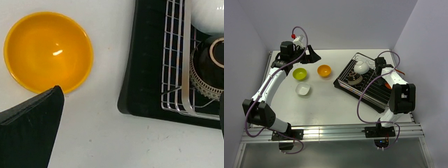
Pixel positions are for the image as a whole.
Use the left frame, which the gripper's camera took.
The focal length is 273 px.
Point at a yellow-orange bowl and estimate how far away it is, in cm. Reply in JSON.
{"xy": [48, 51], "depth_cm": 38.4}
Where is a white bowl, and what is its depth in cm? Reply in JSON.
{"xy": [221, 0], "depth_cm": 42.7}
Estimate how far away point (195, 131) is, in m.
0.52
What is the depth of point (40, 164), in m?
0.12
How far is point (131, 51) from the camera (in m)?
0.44
